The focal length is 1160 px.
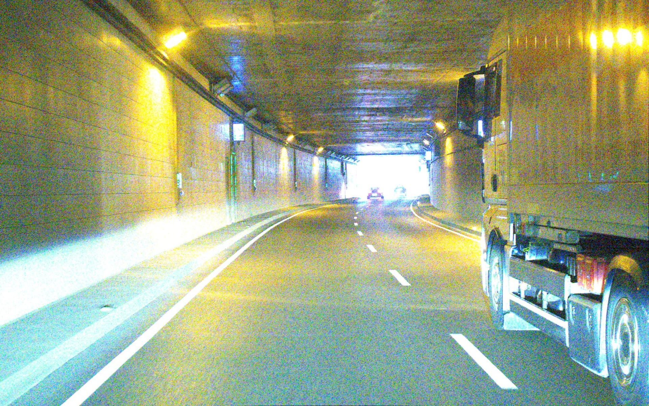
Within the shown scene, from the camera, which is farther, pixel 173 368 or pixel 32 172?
pixel 32 172

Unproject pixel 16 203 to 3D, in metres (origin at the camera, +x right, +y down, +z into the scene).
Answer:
(-2.91, 0.04, 10.99)

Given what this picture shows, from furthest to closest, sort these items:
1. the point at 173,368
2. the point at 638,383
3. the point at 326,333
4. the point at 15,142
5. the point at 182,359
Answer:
the point at 326,333, the point at 15,142, the point at 182,359, the point at 173,368, the point at 638,383

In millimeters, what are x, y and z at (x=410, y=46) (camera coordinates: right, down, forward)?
(1998, -3420, 26269)

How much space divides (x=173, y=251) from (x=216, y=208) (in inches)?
350

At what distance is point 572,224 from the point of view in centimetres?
888

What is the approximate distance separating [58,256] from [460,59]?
59.3ft

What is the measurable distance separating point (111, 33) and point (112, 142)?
1.51 m

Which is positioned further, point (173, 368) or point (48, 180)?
point (48, 180)

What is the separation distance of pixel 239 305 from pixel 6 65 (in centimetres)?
492

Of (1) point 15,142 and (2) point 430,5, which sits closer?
(1) point 15,142

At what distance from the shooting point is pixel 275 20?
21659 mm

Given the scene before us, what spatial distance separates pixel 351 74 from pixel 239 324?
69.1 ft

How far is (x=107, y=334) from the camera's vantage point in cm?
1121

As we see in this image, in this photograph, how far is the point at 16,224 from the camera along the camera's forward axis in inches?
432

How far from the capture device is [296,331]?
39.1 ft

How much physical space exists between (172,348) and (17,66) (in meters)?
3.07

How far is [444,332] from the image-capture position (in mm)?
12161

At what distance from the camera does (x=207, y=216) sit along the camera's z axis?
28870 mm

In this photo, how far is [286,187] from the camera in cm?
6326

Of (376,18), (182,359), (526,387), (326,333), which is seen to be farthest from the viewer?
(376,18)

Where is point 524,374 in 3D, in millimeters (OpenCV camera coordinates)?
(1641, 1417, 9428)

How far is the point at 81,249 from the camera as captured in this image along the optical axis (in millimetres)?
13875
